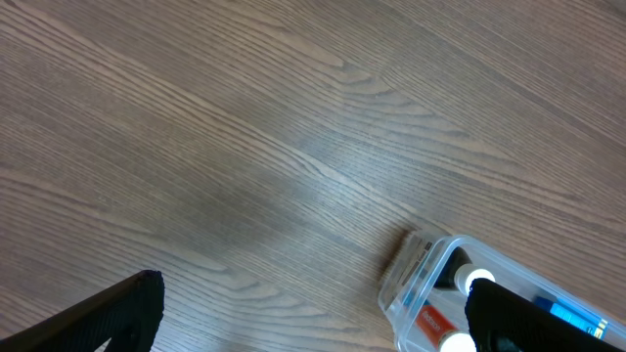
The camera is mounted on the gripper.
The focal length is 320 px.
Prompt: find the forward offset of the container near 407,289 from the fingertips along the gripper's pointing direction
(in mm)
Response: 177 mm

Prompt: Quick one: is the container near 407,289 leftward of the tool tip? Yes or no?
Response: No

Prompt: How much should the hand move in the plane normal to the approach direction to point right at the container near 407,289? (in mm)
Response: Right 98 mm; down 181 mm

